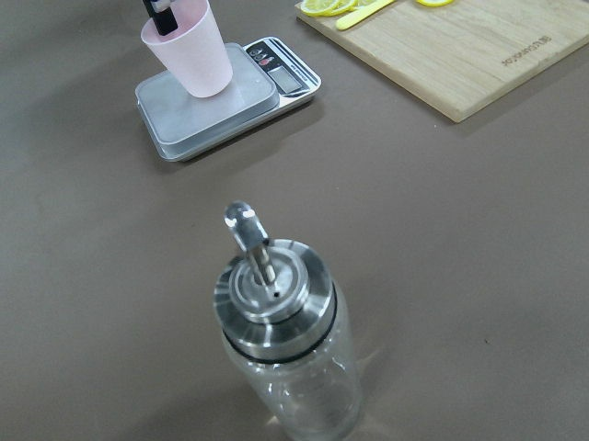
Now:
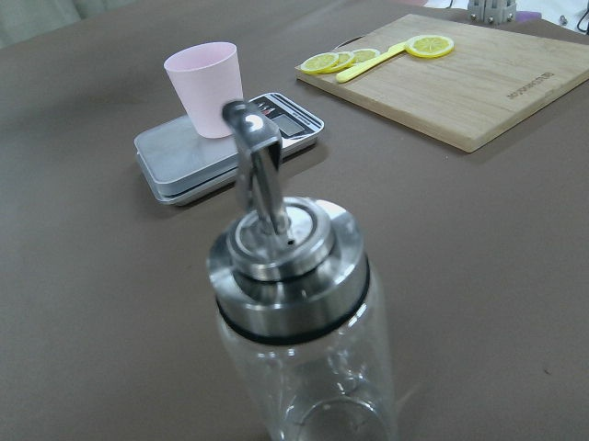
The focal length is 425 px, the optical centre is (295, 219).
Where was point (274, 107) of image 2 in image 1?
[273, 56]
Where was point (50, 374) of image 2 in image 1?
[78, 319]
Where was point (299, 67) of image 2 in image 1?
[299, 6]
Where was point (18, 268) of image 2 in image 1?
[36, 217]
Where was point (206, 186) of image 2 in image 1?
[206, 144]
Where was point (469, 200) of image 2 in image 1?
[449, 175]
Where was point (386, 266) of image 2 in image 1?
[368, 237]
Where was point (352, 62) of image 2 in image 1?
[353, 6]
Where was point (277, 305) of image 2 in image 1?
[266, 343]
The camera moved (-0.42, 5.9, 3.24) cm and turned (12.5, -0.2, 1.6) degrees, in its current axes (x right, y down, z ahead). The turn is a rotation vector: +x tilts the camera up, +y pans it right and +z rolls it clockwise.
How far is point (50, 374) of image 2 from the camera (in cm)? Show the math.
Same point in image 1: (78, 319)
Lens distortion: small
With the camera's turn undone = (78, 319) rotated by (-12.5, 0.2, -1.6) degrees = (67, 430)
Parallax in y = 430 - 374 = 56 px
Pixels from centre = 430 - 219 = 211 px
Depth = (focal length · move down - pixels from centre · move ahead) / parallax = (425 · 5.9 - 211 · 3.24) / 56 = (2507.5 - 683.64) / 56 = 1823.86 / 56 = 32.6 cm
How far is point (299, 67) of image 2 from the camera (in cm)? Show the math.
Same point in image 1: (299, 6)
Lens distortion: small
With the camera's turn undone = (299, 6) rotated by (-12.5, 0.2, -1.6) degrees = (296, 112)
Parallax in y = 112 - 67 = 45 px
Pixels from centre = 112 - 219 = -107 px
Depth = (focal length · move down - pixels from centre · move ahead) / parallax = (425 · 5.9 - (-107) · 3.24) / 45 = (2507.5 - (-346.68)) / 45 = 2854.18 / 45 = 63.4 cm
